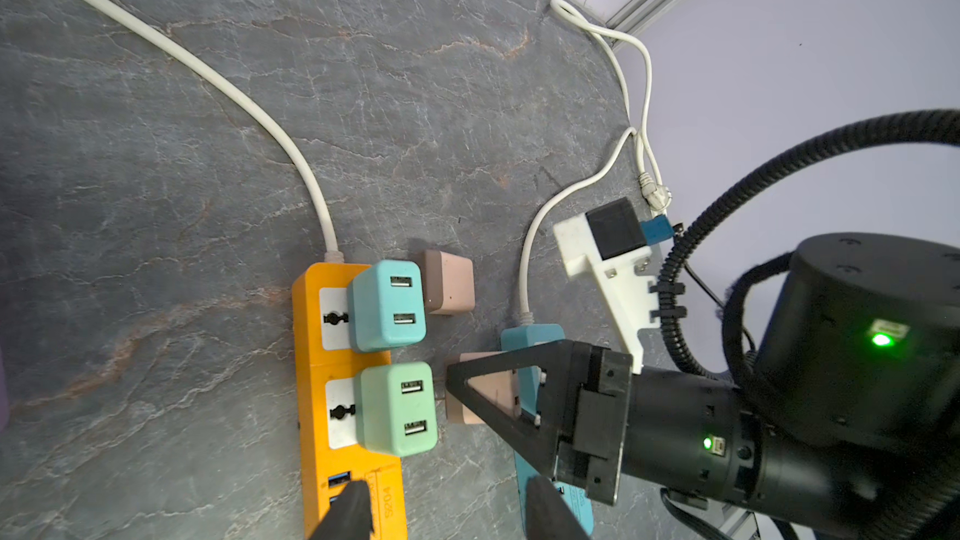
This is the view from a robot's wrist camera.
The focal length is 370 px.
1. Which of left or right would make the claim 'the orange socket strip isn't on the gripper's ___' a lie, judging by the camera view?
Left.
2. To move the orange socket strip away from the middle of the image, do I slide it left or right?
Left.
